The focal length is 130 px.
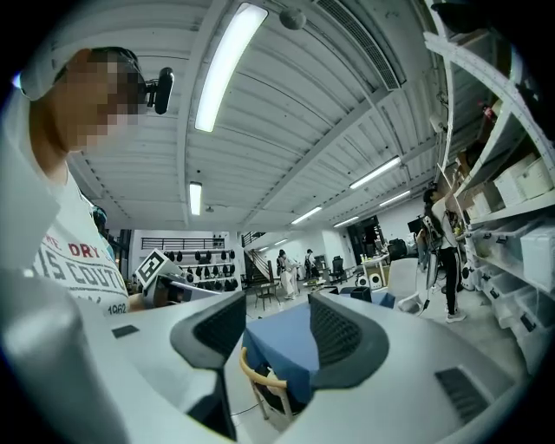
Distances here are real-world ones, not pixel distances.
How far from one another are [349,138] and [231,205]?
3.020m

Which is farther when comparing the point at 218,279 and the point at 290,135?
the point at 218,279

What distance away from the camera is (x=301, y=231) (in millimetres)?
5351

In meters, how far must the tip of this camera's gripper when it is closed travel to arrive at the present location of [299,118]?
2.042

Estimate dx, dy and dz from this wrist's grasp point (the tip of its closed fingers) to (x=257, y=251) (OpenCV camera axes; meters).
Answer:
(-0.920, 1.090, 5.686)

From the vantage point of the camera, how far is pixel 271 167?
7.612 ft

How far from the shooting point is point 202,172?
6.667ft

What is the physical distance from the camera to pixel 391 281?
1.145 m

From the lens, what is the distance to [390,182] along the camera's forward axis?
11.004ft

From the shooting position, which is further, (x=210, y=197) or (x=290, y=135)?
(x=210, y=197)

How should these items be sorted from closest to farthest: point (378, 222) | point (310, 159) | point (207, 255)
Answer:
point (310, 159) < point (207, 255) < point (378, 222)

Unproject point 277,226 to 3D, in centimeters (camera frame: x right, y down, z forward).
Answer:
(0.9, 4.1, 507.7)

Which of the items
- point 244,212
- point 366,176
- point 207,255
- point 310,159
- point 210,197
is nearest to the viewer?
point 310,159

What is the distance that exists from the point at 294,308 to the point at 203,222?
12.721 feet

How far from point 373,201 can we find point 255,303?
18.463 feet

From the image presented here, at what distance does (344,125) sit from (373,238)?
471.9 cm

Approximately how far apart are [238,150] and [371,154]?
264.8cm

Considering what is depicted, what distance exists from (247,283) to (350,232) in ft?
15.624

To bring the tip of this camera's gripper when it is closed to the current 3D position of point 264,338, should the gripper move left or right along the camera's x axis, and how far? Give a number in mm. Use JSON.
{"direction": "left", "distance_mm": 58}

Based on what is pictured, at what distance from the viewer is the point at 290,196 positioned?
3.460 meters

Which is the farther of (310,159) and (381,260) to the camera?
(381,260)

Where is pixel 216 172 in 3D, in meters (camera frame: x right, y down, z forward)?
(-1.098, -0.962, 2.122)

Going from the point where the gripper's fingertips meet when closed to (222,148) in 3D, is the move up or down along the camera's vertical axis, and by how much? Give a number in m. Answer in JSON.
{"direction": "up", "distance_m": 1.208}

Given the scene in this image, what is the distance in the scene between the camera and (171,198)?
2379 mm

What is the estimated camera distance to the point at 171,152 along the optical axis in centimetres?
145.0

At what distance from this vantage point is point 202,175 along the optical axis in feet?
6.925

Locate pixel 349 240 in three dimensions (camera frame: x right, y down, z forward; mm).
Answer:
(3027, 632, 5136)
